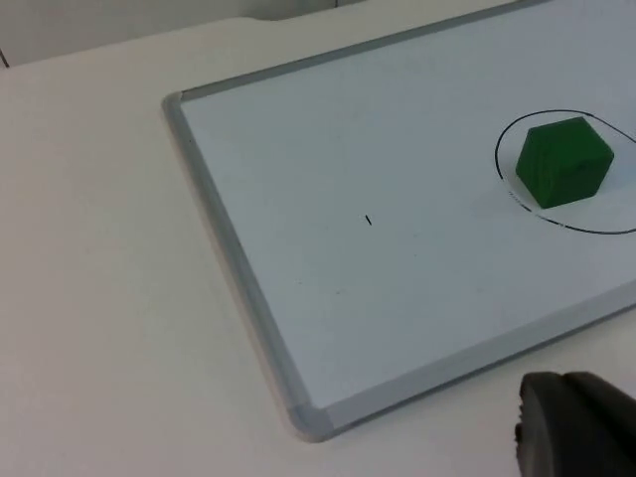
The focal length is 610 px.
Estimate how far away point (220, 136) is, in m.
0.58
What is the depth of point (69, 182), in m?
0.55
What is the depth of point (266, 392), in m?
0.41
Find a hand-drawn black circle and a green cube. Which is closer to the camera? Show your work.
Hand-drawn black circle: at (547, 111), depth ≈ 58.8 cm
Green cube: at (566, 159), depth ≈ 47.7 cm
Comparison: 47.7 < 58.8
Closer: green cube
